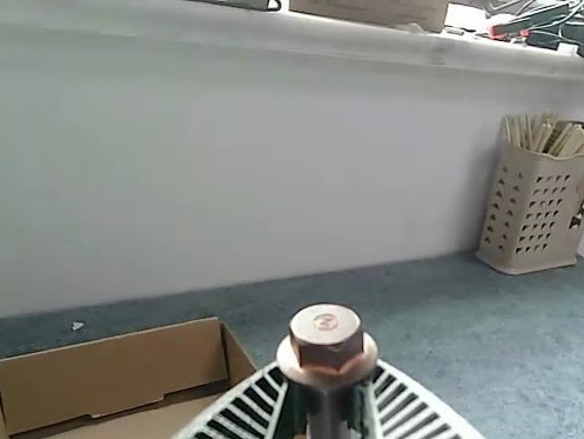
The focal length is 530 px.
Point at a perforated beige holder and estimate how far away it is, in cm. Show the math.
Position in the image: (544, 194)
Opposite edges: (529, 271), (553, 158)
Apparent span = √((553 − 529)² + (271 − 158)²) = 116 px
Actual span ≈ 14.8 cm
Distance = focal length × actual span / apparent span = 530 × 14.8 / 116 = 67.6 cm
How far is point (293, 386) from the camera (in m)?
0.119
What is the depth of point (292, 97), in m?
0.503
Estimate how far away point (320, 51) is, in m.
0.477
